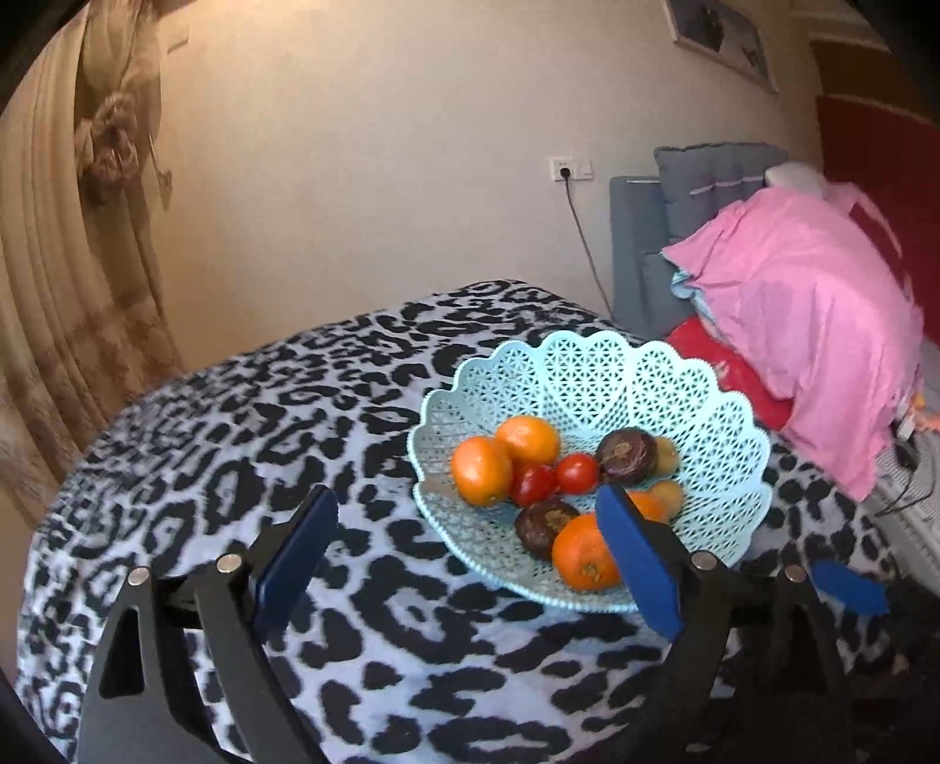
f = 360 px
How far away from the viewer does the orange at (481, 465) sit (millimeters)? about 194mm
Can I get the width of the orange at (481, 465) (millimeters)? about 33mm
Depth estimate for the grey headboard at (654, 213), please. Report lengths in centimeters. about 112.3cm
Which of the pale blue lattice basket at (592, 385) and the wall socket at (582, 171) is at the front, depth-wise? the pale blue lattice basket
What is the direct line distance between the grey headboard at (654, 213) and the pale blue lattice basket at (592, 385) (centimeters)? about 123.2cm
